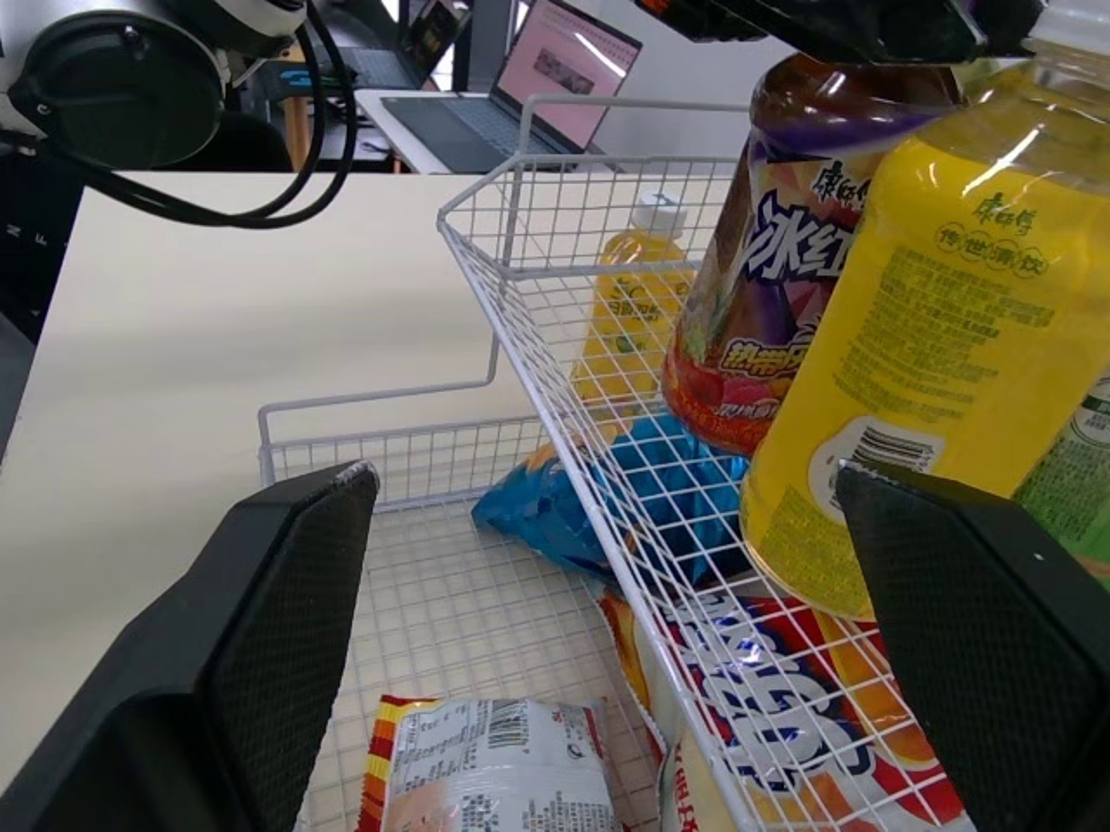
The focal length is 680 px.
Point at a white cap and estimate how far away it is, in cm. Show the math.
Location: (661, 215)
Endpoints: (636, 205), (683, 222)
Span in the image = sqrt((683 - 636)**2 + (222 - 205)**2) = 50 px
Actual span ~ 2.8 cm
Distance = focal length * actual span / span in the image = 680 * 2.8 / 50 = 38.1 cm
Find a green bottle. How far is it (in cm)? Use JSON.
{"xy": [1065, 493], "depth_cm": 17.7}
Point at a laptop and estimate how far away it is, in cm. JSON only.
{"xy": [564, 51], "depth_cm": 114.5}
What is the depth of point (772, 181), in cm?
17.8
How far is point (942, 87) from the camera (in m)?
0.163
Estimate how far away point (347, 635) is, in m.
0.088
